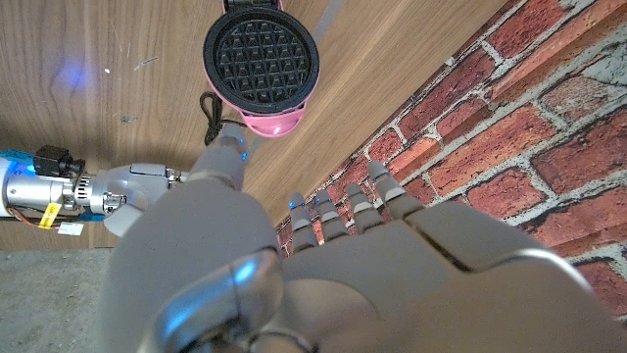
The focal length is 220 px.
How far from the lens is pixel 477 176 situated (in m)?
0.384

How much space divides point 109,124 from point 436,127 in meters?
0.600

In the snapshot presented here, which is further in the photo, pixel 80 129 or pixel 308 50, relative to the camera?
pixel 80 129

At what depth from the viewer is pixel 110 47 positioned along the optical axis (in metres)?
0.281

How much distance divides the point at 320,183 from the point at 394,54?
381 millimetres

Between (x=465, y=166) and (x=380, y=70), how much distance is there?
0.228 meters

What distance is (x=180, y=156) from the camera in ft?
1.478

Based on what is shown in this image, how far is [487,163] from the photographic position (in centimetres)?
37.5

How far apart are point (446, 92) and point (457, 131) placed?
0.080 m

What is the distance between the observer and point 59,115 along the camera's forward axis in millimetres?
328

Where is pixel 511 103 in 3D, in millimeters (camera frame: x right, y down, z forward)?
(334, -119, 359)

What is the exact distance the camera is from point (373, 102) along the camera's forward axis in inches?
18.91

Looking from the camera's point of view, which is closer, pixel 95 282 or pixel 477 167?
pixel 477 167

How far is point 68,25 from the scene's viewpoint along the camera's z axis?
10.00 inches

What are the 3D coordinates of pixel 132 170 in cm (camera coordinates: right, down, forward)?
(-29.0, -1.8, 35.9)

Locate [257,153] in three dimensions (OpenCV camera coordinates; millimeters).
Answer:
(-119, -61, 505)

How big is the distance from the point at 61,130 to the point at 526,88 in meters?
0.744

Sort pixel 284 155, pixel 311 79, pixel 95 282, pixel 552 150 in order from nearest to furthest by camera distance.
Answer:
pixel 311 79, pixel 552 150, pixel 284 155, pixel 95 282

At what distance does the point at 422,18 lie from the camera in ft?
1.184

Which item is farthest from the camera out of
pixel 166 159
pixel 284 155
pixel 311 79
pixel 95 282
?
pixel 95 282

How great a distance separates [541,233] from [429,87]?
30.7 centimetres

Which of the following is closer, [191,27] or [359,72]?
[191,27]

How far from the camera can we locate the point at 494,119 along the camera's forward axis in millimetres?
375
